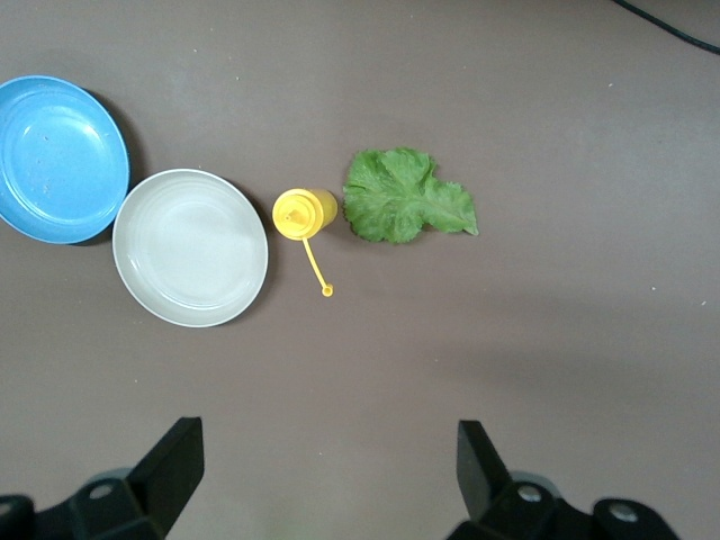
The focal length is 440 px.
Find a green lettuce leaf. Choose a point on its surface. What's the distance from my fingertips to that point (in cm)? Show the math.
Where the fingertips would meet: pixel (334, 430), depth ≈ 16.4 cm
Green lettuce leaf: pixel (394, 194), depth ≈ 51.5 cm
Ahead = object depth − fingertip depth = 51.5 − 16.4 = 35.1 cm
Right of the fingertips ≈ 4.8 cm
Down from the fingertips ≈ -15.1 cm
Distance = √(ahead² + right² + down²) = √(35.1² + 4.8² + (-15.1)²) = 38.5 cm
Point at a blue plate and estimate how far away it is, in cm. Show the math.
Location: (63, 154)
Edges: (64, 81), (64, 243)
Size in the image = 243 − 81 = 162 px
Actual size ≈ 19.6 cm
Depth = focal length × actual size / size in the image = 440 × 19.6 / 162 = 53.2 cm
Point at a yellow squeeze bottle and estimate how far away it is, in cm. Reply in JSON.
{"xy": [300, 210], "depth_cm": 38.6}
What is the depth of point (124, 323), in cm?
58.9
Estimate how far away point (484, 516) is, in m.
0.096
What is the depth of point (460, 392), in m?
0.574
